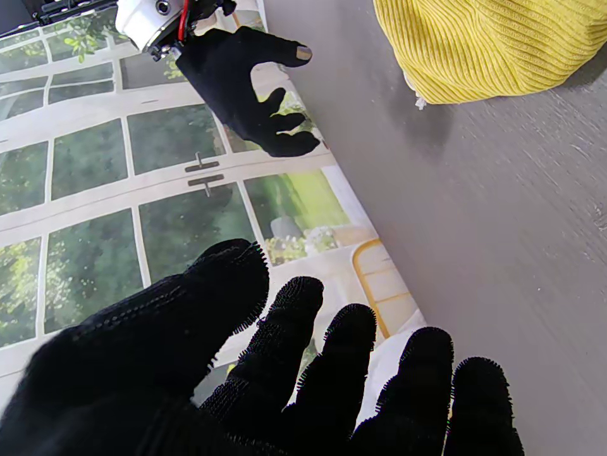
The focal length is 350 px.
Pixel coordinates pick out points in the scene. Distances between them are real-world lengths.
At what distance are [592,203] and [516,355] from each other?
188 mm

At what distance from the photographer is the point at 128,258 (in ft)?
1.807

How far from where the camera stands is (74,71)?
820 millimetres

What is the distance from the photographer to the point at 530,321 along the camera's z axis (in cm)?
31.6

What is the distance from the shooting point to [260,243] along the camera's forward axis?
0.591 metres

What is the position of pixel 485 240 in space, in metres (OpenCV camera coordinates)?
(0.176, 0.013, 0.344)

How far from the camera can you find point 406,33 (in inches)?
10.74

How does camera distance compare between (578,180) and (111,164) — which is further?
(111,164)

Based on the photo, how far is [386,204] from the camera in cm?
54.8

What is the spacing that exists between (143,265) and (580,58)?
0.559 m

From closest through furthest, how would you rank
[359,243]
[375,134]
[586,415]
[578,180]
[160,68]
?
[578,180]
[586,415]
[375,134]
[359,243]
[160,68]

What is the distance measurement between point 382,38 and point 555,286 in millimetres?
317

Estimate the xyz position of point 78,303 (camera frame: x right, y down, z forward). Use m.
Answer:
(-0.346, 0.115, 0.508)

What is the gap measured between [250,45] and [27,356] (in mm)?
513

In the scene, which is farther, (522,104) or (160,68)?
(160,68)

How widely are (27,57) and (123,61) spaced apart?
24.9 cm

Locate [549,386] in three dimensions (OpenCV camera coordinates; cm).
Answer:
(22.3, 14.4, 31.7)

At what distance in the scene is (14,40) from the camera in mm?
878

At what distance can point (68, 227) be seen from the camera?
57.9 cm

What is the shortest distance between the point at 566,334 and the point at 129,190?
64.9cm

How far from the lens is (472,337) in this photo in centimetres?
42.3

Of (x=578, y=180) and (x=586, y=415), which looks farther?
(x=586, y=415)

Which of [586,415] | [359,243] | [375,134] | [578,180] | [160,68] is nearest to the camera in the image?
[578,180]
